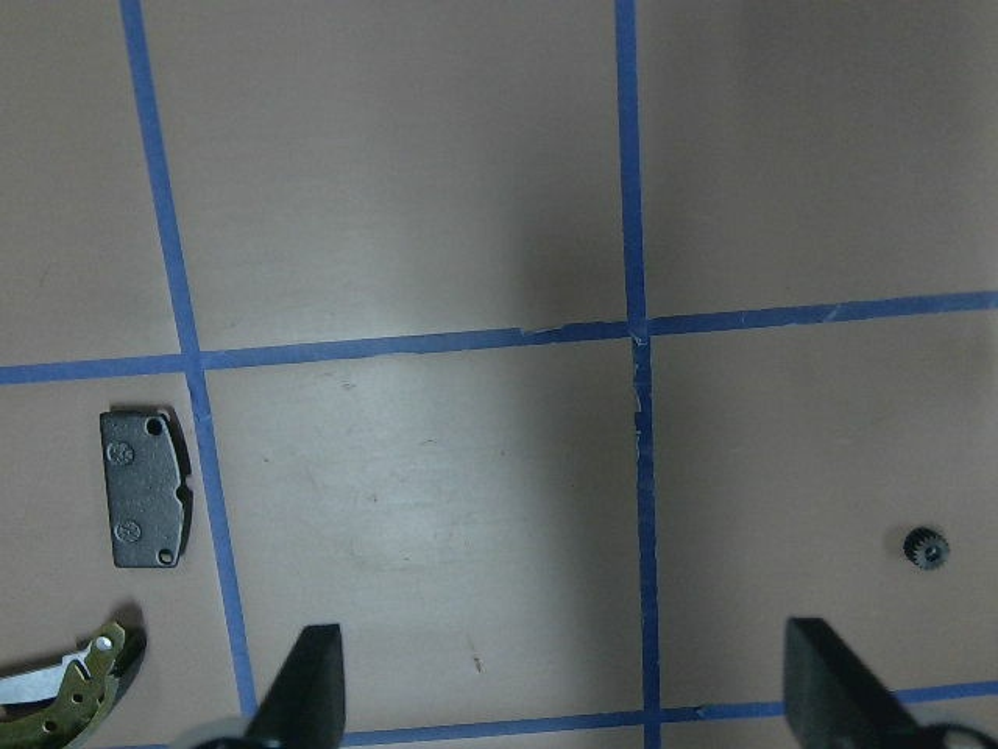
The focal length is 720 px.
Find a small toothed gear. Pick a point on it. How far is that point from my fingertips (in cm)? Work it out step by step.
Where the fingertips would meet: at (559, 636), depth ≈ 16.0 cm
Small toothed gear: at (927, 550), depth ≈ 41.1 cm
Ahead = object depth − fingertip depth = 41.1 − 16.0 = 25.1 cm
Right of the fingertips ≈ 22.9 cm
Down from the fingertips ≈ 4.1 cm
Straight-line distance = √(ahead² + right² + down²) = √(25.1² + 22.9² + 4.1²) = 34.2 cm
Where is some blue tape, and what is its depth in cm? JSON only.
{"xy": [240, 670], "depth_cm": 42.8}
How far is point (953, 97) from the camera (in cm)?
36.5
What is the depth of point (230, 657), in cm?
42.6
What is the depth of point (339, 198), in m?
0.372
